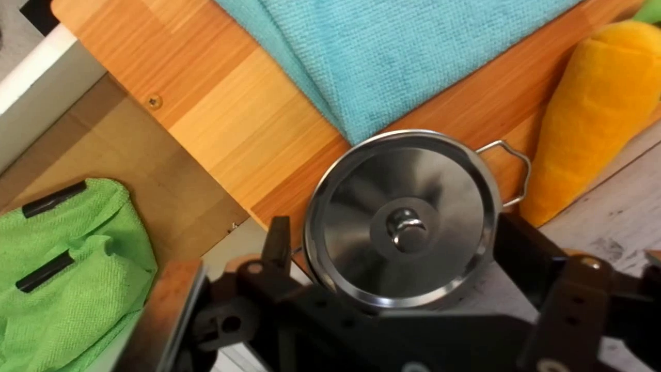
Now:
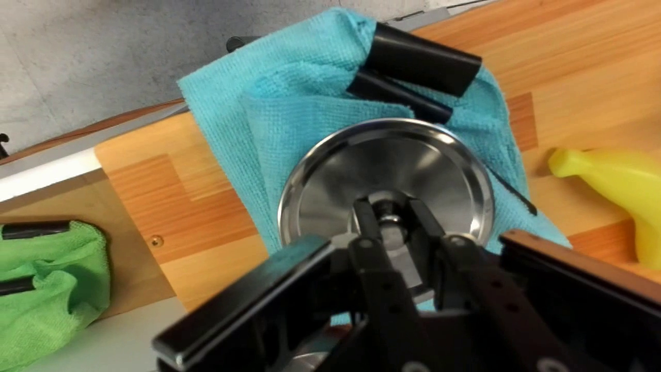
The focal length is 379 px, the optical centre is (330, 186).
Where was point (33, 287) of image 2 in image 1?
[72, 259]
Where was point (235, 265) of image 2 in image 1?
[248, 100]
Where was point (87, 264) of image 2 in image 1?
[119, 224]
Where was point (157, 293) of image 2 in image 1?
[203, 240]
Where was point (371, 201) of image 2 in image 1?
moved
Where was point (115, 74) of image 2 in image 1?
hidden
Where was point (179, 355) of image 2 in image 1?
on the gripper
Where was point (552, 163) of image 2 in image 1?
out of view
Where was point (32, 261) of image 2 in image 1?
[64, 240]
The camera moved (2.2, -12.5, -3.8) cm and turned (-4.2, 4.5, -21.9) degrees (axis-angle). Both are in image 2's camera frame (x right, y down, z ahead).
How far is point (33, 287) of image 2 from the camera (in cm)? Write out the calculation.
In image 1: (72, 259)
Lens distortion: small
With the camera's turn undone = (72, 259) rotated by (4.2, -4.5, 21.9) degrees = (23, 122)
Parallax in y = 122 - 287 = -165 px
Pixels from centre = 122 - 186 = -64 px
Depth = (focal length * move down - pixels from centre * move ahead) / parallax = (379 * (-12.5) - (-64) * (-3.8)) / (-165) = (-4737.5 - 243.2) / (-165) = -4980.7 / (-165) = 30.2 cm
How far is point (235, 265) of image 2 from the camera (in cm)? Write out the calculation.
In image 1: (248, 100)
Lens distortion: small
With the camera's turn undone = (248, 100) rotated by (4.2, -4.5, 21.9) degrees = (260, 38)
Parallax in y = 38 - 265 = -227 px
Pixels from centre = 38 - 186 = -148 px
Depth = (focal length * move down - pixels from centre * move ahead) / parallax = (379 * (-12.5) - (-148) * (-3.8)) / (-227) = (-4737.5 - 562.4) / (-227) = -5299.9 / (-227) = 23.3 cm
